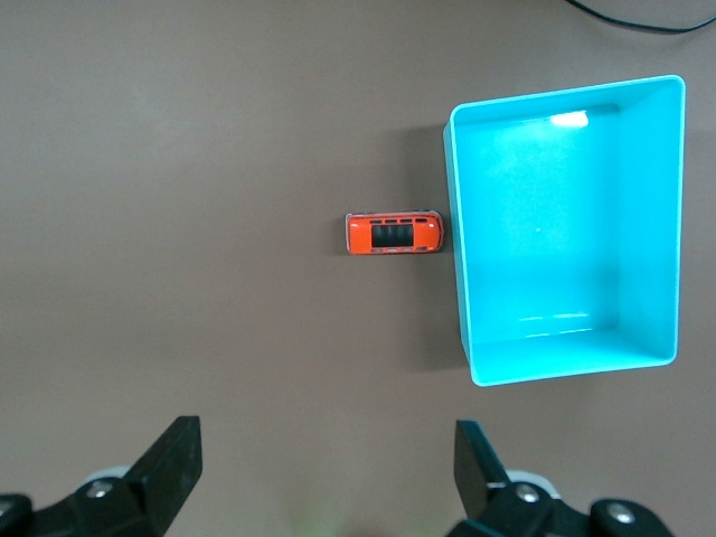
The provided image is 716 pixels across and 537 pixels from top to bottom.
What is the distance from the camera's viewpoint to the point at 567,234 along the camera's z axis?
0.574 metres

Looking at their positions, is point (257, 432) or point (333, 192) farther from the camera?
point (257, 432)

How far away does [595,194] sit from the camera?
562mm

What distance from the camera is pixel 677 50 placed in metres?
0.525

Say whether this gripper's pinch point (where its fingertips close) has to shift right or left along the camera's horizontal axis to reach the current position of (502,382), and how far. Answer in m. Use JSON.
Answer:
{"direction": "right", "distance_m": 0.178}

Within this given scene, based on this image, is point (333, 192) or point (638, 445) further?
point (638, 445)

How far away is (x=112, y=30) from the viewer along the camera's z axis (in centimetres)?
52.4

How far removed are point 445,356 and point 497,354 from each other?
72 mm

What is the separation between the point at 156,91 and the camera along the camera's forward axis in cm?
53.9

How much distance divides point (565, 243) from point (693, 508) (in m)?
0.475

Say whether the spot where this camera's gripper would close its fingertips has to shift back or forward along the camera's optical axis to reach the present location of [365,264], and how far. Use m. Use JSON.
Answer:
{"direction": "forward", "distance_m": 0.422}

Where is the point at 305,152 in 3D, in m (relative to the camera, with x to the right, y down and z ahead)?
(-0.070, -0.151, 0.554)

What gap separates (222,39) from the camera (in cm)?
52.6

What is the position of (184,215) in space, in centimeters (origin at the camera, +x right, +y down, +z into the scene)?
(-23.4, -7.3, 57.2)

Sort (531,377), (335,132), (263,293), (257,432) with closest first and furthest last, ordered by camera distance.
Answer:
(531,377) < (335,132) < (263,293) < (257,432)

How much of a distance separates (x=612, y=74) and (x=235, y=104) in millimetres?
471

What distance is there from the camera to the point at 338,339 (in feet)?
1.996

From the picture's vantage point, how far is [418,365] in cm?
61.6

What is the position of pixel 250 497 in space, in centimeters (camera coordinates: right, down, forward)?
(-17.1, 35.1, 66.5)

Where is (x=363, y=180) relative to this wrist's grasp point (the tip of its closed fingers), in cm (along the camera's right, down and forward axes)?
(1.4, -17.6, 39.8)

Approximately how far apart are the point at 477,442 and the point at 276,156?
0.491 metres

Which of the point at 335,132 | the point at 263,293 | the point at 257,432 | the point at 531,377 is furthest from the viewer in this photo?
the point at 257,432

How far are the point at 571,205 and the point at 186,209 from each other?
507 mm

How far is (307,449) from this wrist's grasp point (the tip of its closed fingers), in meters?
0.530

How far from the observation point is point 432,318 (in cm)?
60.1

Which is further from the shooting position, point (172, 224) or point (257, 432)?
point (257, 432)

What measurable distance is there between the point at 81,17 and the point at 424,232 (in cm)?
49.2
